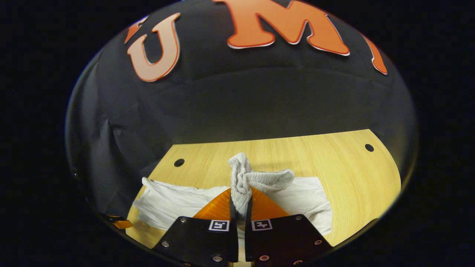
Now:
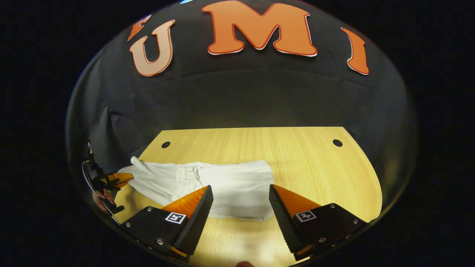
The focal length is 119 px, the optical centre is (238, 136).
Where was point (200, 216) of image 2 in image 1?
on the gripper
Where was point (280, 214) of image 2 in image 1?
on the gripper
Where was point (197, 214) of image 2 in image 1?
on the gripper
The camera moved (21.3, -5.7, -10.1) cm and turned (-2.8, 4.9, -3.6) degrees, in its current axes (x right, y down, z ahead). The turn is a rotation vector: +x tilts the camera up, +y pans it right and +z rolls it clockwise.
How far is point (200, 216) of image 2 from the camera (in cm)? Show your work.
In image 1: it moves with the camera, so can't triangulate
Depth by eye ≈ 8.4 cm
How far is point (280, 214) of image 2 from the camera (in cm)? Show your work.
In image 1: it moves with the camera, so can't triangulate
Depth by eye ≈ 8.7 cm
